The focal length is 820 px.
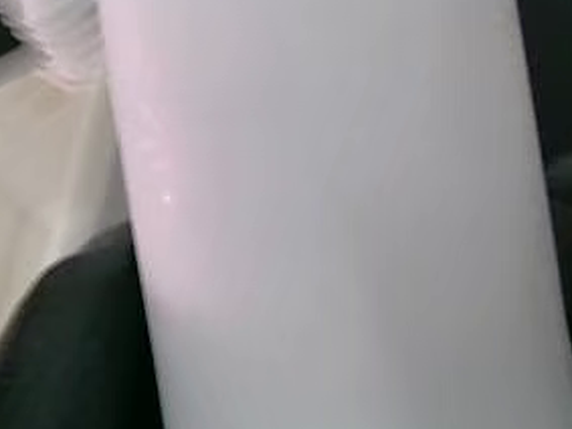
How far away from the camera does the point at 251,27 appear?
0.060m

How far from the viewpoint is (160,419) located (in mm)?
67

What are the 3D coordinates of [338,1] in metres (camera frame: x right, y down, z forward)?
(0.004, -0.016, 0.059)

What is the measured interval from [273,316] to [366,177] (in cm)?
1.2

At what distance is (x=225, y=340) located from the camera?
0.063 metres

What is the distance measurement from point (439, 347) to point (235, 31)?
0.028 meters

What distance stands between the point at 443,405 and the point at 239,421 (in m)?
0.015

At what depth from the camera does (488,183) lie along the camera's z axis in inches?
2.51

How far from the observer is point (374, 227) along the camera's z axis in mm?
60

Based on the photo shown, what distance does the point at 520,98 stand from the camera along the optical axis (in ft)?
0.217

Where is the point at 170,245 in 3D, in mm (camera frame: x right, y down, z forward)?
(-9, 2, 64)

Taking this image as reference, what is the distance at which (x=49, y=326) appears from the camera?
6.7 centimetres

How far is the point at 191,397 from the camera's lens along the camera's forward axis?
0.065 metres

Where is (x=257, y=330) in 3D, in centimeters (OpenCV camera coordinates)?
(-0.2, 0.9, 6.2)

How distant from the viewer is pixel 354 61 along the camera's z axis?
0.059 metres
